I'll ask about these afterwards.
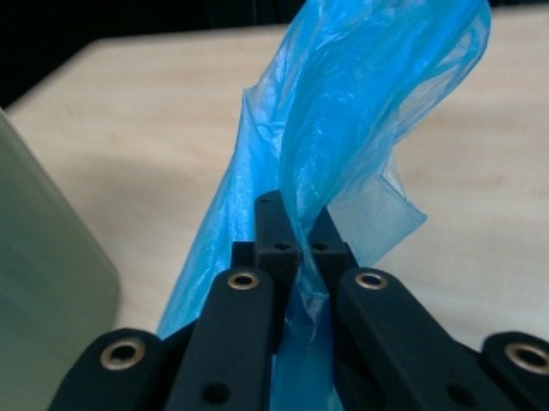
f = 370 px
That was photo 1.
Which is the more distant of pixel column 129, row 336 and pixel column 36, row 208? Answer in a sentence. Of pixel column 129, row 336 and pixel column 36, row 208, the one with the larger depth is pixel column 36, row 208.
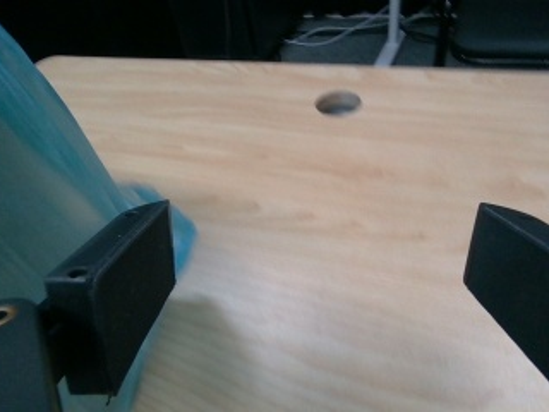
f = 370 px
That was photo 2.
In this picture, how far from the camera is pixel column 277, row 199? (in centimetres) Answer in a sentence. The picture puts pixel column 277, row 199 at a depth of 31.8 cm.
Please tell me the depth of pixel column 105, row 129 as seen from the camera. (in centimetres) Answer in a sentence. From the viewpoint of this photo, pixel column 105, row 129 is 45.1 cm away.
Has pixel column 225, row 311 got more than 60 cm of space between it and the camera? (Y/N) N
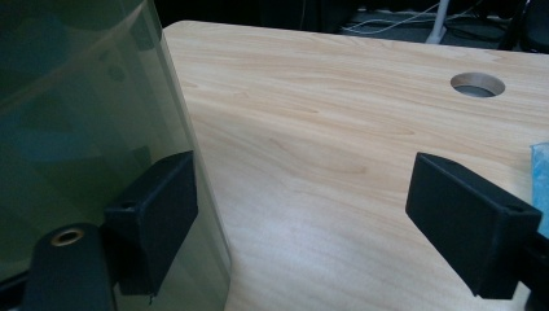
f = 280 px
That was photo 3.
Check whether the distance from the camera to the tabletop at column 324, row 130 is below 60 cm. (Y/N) Y
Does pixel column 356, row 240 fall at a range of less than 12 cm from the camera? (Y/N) N
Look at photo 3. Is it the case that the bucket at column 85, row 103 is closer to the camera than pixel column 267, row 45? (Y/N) Y
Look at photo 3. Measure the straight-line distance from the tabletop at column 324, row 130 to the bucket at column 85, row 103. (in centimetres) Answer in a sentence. Taking depth into account, the tabletop at column 324, row 130 and the bucket at column 85, row 103 are 23.7 cm apart.
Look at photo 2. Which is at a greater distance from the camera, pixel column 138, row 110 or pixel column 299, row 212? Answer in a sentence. Between pixel column 138, row 110 and pixel column 299, row 212, the one lying at greater depth is pixel column 138, row 110.
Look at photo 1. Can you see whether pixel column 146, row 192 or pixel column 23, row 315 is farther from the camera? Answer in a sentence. Comparing pixel column 146, row 192 with pixel column 23, row 315, the object at greater depth is pixel column 146, row 192.
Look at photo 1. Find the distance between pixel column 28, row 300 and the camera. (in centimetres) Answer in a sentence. The distance between the camera and pixel column 28, row 300 comes out to 19.2 cm.
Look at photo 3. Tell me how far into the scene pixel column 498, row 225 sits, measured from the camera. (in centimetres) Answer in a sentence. As far as I can tell, pixel column 498, row 225 is 6.4 cm from the camera.
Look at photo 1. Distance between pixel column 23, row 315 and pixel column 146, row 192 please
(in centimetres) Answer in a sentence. As the crow flies, pixel column 23, row 315 to pixel column 146, row 192 is 18.6 cm.
